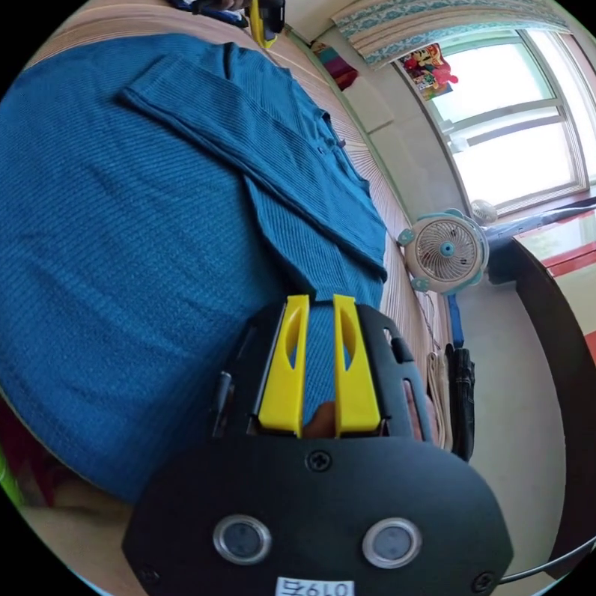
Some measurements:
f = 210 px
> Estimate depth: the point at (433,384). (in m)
~0.837 metres
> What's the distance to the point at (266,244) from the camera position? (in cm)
~33.0 centimetres
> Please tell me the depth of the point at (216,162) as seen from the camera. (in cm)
~29.2 centimetres
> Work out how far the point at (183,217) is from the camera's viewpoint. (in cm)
~23.9 centimetres
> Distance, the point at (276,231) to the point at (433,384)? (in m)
~1.002 metres
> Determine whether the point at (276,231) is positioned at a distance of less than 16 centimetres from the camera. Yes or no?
no
